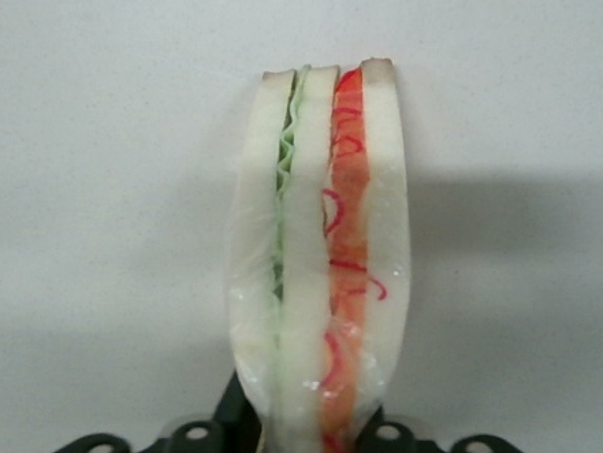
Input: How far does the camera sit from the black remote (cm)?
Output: The camera can't see the black remote from here.
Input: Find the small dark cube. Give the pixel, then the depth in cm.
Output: I can't see the small dark cube here.
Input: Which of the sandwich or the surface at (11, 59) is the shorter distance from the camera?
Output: The sandwich is nearer the lens.
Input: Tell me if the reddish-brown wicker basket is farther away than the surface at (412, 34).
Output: I'd need a view that shows the reddish-brown wicker basket, and this one doesn't.
